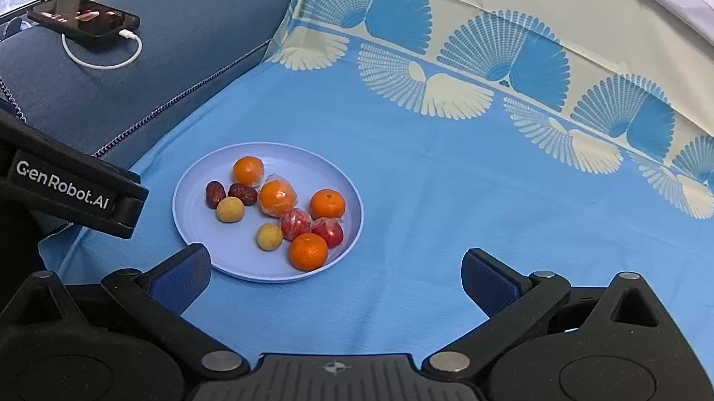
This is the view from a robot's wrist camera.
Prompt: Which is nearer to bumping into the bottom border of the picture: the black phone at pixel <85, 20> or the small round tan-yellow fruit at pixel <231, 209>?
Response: the small round tan-yellow fruit

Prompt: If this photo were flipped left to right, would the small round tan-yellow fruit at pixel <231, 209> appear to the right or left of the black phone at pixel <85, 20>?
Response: left

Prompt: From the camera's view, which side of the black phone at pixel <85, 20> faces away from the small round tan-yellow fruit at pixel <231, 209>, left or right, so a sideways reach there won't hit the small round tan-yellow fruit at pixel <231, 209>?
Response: left

